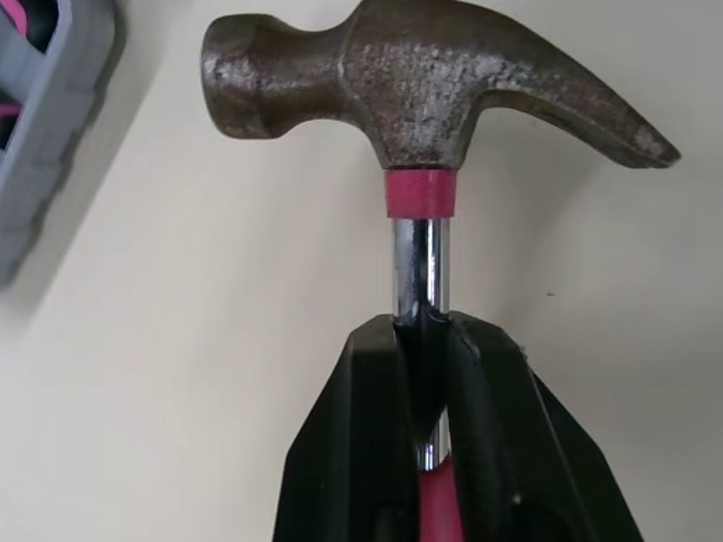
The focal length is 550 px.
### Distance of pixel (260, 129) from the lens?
92 mm

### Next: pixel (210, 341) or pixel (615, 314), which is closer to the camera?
pixel (615, 314)

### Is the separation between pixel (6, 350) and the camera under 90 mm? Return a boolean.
false

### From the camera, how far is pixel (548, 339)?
120 mm

